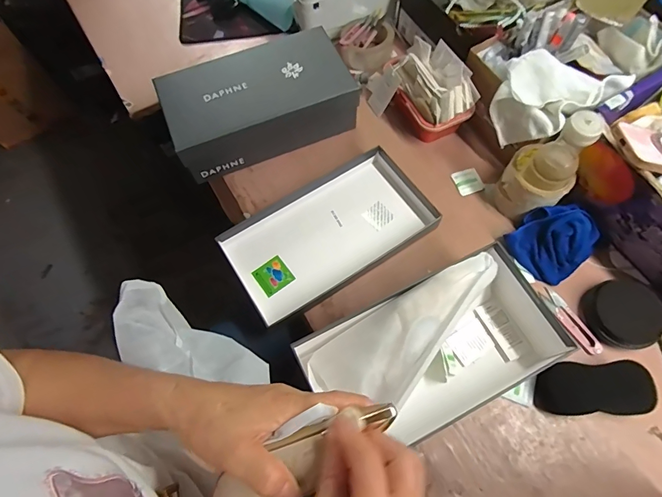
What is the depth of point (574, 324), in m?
0.546
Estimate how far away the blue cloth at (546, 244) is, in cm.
57.2
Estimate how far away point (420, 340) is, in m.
0.453
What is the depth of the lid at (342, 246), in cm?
60.4
